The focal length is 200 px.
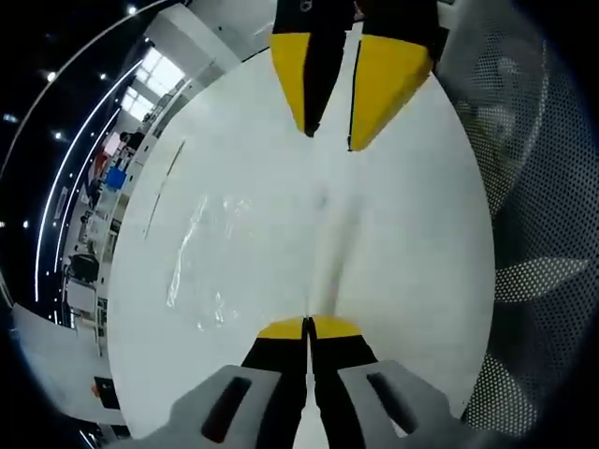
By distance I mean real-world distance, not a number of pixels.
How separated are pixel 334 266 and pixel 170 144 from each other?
0.784 m

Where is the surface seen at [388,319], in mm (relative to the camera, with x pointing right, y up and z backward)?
(58, -64, -119)

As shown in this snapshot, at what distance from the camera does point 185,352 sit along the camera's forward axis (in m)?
0.200

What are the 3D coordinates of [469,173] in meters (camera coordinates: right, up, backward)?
(0.136, 0.045, -0.119)

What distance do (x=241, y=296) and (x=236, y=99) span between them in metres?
0.454

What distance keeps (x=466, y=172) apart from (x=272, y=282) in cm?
19.6

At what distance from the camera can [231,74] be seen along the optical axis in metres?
0.598

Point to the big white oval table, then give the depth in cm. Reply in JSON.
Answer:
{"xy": [411, 271], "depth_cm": 12.3}

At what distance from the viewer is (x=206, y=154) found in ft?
1.131

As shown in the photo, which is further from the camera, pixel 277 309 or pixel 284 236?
pixel 284 236

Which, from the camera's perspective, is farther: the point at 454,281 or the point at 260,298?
the point at 260,298

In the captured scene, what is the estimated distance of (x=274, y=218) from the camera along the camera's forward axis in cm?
19.7

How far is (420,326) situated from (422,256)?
50 mm

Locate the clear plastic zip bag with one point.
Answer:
(211, 258)

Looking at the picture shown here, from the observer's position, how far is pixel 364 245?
0.146 m

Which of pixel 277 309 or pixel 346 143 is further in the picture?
pixel 346 143

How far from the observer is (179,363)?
200 millimetres

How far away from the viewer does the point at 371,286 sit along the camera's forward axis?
133 mm

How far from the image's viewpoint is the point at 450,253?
0.368 feet
